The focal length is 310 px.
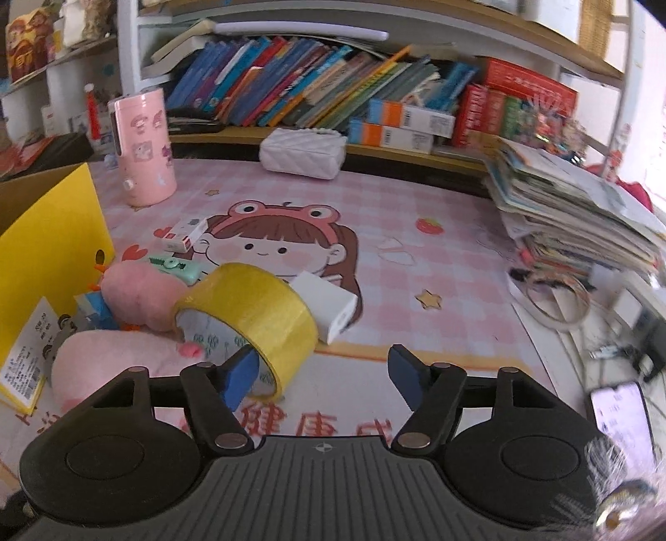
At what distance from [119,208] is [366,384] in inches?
16.47

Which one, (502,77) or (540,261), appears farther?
(502,77)

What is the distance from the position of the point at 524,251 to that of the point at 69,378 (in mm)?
460

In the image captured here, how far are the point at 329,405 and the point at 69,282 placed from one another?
25.6 centimetres

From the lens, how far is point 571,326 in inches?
9.51

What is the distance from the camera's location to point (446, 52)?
0.45 metres

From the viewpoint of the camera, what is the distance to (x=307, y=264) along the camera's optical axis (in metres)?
0.31

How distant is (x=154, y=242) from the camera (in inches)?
12.87

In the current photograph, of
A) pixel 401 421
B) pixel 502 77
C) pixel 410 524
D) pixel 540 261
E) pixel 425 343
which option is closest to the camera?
pixel 410 524

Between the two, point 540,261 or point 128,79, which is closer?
point 540,261

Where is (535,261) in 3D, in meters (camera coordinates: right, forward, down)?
(0.264, 0.321, -0.019)

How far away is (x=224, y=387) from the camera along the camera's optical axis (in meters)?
0.09

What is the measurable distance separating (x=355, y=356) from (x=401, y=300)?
78 mm

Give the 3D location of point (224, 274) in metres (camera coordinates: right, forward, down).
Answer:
(-0.057, 0.175, -0.001)

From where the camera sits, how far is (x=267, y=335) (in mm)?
155

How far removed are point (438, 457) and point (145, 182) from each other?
1.463ft

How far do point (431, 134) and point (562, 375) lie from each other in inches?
16.60

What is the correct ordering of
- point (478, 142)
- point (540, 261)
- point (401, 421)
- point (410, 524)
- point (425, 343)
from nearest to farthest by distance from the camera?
point (410, 524) < point (401, 421) < point (425, 343) < point (540, 261) < point (478, 142)

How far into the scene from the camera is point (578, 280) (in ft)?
0.93

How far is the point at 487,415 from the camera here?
0.18m

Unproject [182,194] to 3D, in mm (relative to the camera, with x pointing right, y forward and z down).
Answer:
(-207, 416, -121)

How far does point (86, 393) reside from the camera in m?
0.11

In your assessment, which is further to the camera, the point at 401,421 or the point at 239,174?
the point at 239,174
